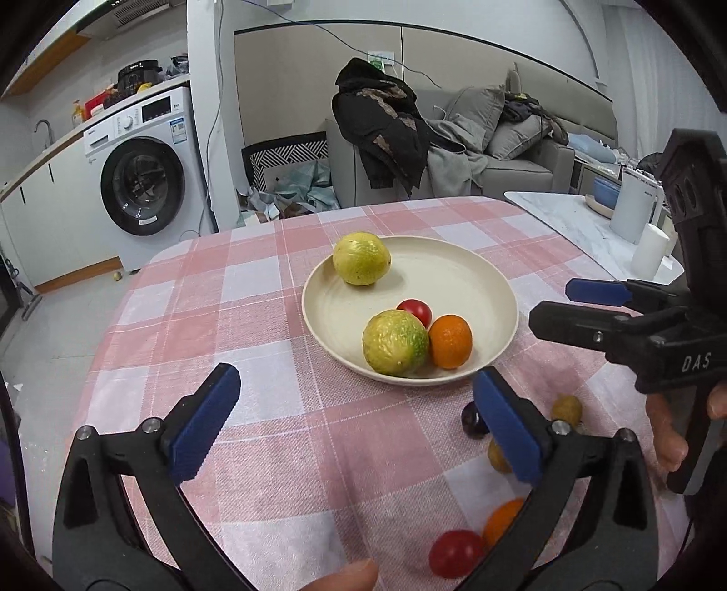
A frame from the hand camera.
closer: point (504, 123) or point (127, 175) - Point (127, 175)
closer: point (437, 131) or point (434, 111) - Point (437, 131)
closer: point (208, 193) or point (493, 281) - Point (493, 281)
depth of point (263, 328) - 25 cm
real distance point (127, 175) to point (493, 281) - 155 cm
